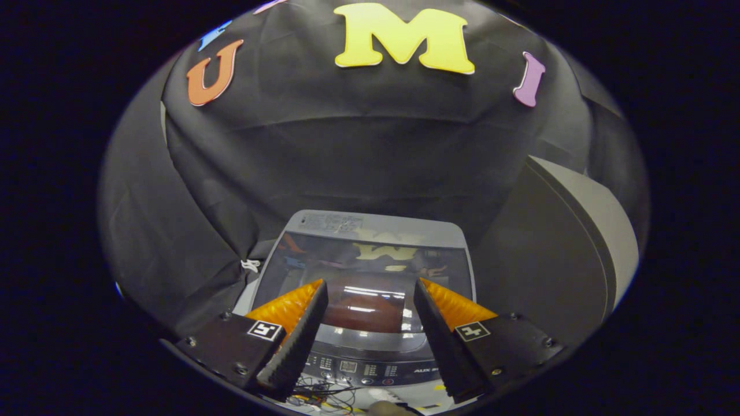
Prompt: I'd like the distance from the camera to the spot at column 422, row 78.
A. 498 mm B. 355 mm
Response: B. 355 mm

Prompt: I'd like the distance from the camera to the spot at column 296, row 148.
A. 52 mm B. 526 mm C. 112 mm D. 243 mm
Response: B. 526 mm

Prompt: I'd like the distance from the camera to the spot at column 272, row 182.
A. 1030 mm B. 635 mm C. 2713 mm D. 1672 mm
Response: B. 635 mm

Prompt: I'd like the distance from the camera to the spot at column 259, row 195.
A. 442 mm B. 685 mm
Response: B. 685 mm

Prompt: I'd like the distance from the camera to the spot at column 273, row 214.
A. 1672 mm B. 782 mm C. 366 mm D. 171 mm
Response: B. 782 mm

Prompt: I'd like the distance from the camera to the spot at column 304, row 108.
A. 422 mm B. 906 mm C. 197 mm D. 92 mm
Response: A. 422 mm

